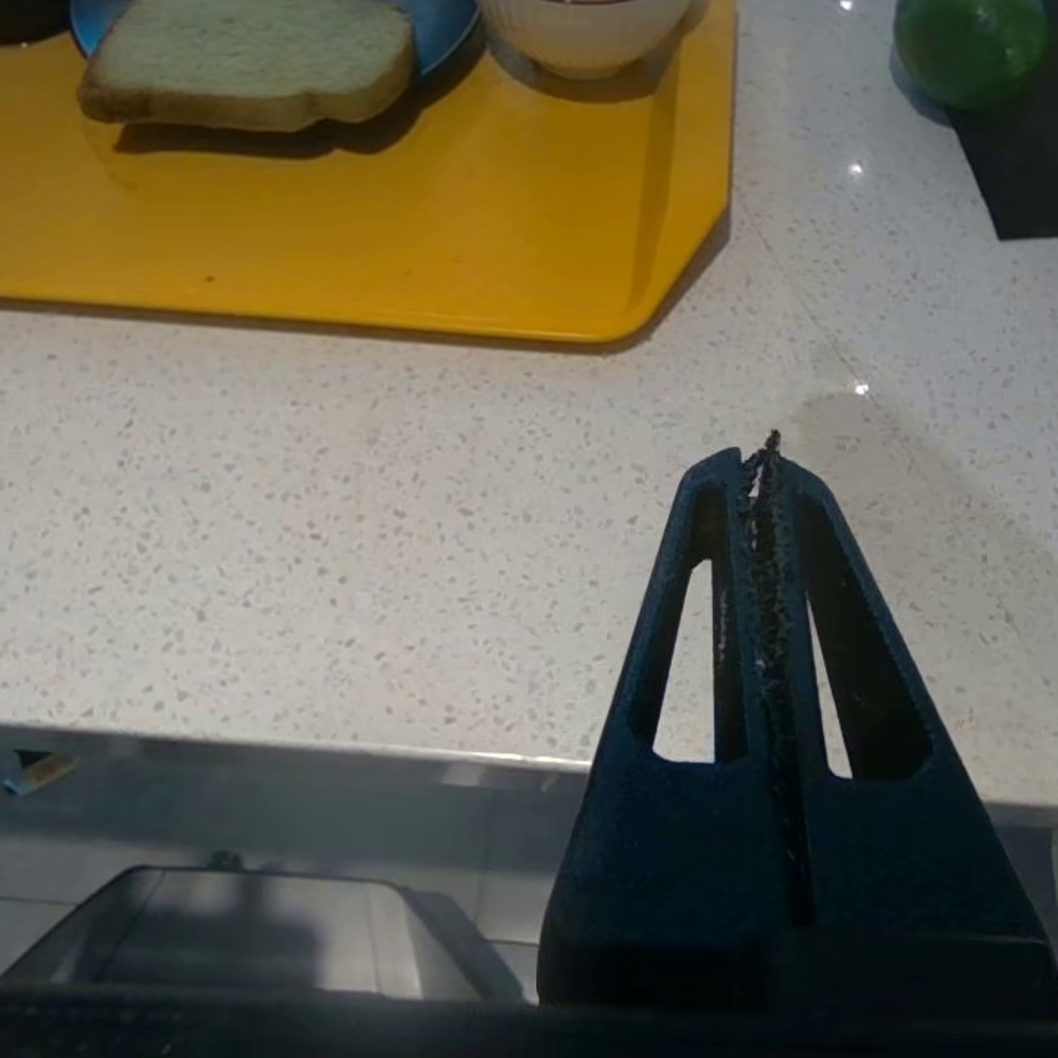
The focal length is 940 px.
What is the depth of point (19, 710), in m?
0.32
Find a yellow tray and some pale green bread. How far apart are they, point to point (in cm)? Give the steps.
Yellow tray: at (513, 222), depth ≈ 43.4 cm
Pale green bread: at (225, 63), depth ≈ 42.7 cm
Gap across the image ≈ 14.9 cm
Depth gap = 43.4 - 42.7 = 0.7 cm
Straight-line distance = √(gap across the image² + depth gap²) = √(14.9² + 0.7²) = 14.9 cm
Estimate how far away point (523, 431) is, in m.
0.38
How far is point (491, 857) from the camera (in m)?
1.10
